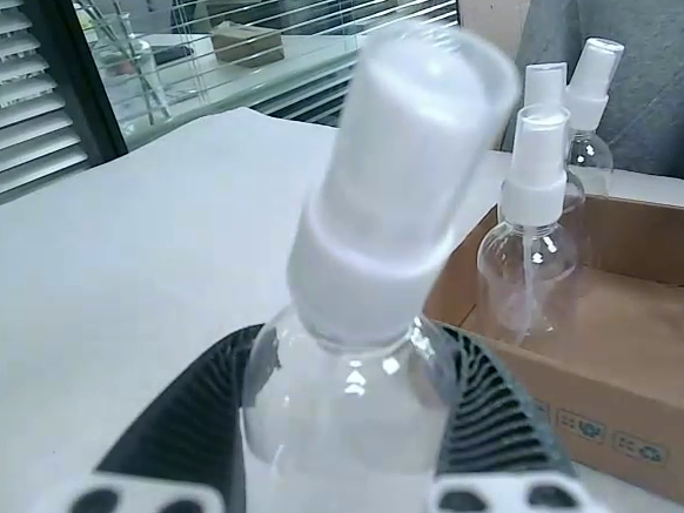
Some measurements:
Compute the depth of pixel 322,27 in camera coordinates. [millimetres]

1055 millimetres

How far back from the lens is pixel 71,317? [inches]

16.3 inches

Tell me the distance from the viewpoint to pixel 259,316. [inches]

14.8 inches

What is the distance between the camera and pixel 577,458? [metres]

0.237 metres

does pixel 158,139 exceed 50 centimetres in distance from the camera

yes

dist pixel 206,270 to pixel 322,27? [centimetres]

77.8 centimetres

